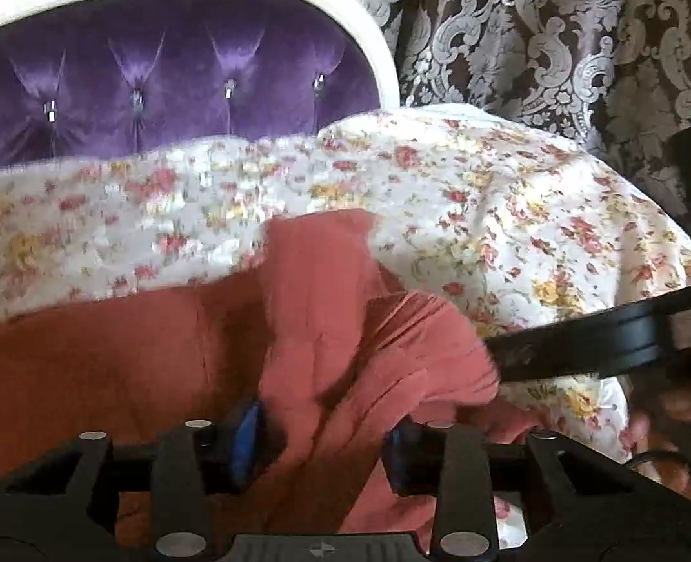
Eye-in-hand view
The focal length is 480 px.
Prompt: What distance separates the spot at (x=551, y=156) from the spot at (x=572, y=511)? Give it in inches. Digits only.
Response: 23.5

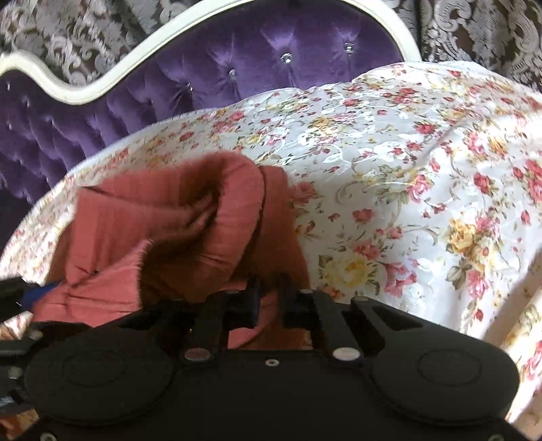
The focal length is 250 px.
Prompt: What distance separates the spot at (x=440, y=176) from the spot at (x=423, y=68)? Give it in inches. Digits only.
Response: 10.3

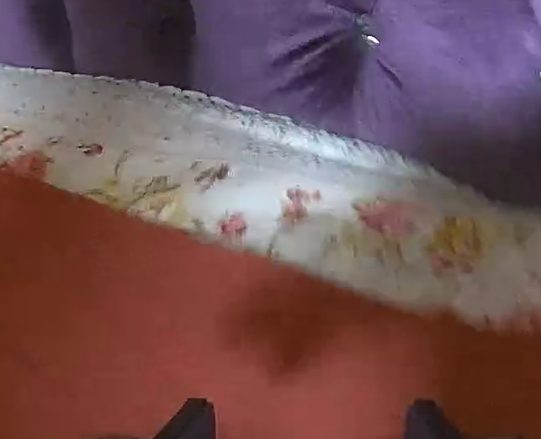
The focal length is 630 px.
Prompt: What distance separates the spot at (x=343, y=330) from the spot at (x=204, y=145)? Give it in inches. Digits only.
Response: 4.8

